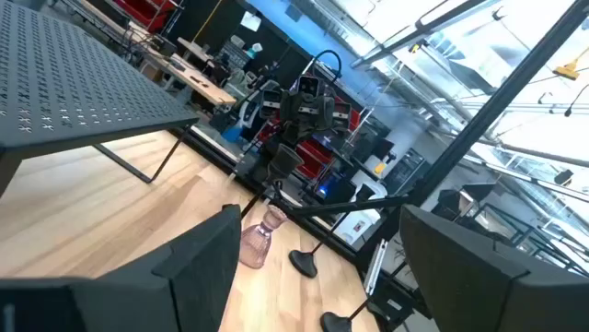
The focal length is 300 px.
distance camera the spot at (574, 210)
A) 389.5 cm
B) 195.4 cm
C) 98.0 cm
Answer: A)
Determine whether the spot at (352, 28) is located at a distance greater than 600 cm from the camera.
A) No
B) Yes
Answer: A)
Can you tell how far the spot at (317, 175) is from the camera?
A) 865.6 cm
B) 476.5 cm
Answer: B)
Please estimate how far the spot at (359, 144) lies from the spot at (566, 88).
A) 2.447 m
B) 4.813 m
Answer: A)
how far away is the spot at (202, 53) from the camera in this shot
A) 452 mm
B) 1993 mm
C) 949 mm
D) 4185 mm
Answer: D)
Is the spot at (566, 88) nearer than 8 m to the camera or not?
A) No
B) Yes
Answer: B)
